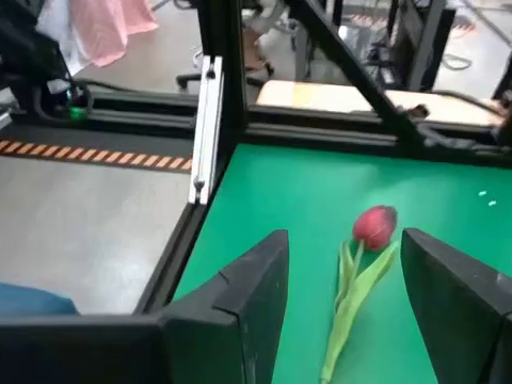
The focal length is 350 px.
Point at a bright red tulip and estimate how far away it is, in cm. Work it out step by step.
Position in the image: (377, 222)
Opposite edges: (365, 246), (385, 206)
Size in pixels = sqrt((385 - 365)^2 + (246 - 206)^2) = 45 px
Actual size ≈ 4.1 cm
Distance = focal length * actual size / size in pixels = 350 * 4.1 / 45 = 31.9 cm
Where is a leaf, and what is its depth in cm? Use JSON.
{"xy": [371, 275], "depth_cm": 26.3}
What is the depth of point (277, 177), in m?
0.380
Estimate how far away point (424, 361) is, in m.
0.240
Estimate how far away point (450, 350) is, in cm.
7.5
